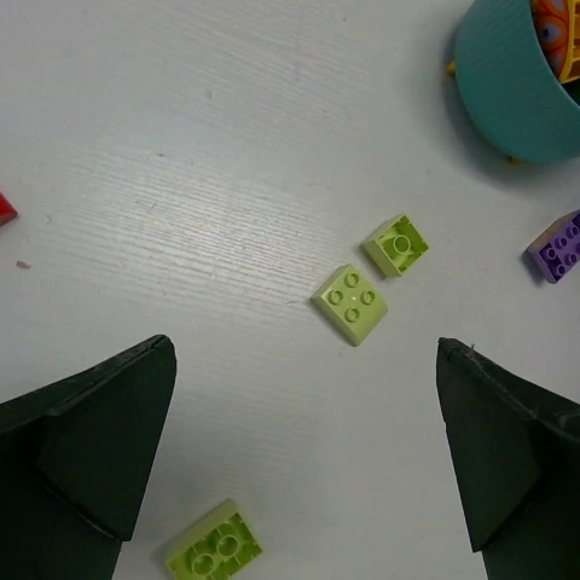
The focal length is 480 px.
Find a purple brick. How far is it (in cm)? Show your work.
Position in the image: (569, 238)
Endpoints: (547, 228), (579, 260)
Size in pixels = sqrt((579 - 547)^2 + (260 - 228)^2) = 45 px
Real size ≈ 3.5 cm
Depth = focal length * real size / size in pixels = 480 * 3.5 / 45 = 37.3 cm
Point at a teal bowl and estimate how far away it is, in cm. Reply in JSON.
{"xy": [532, 117], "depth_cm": 31.4}
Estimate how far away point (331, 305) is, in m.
0.307
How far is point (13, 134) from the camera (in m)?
0.265
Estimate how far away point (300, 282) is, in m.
0.319
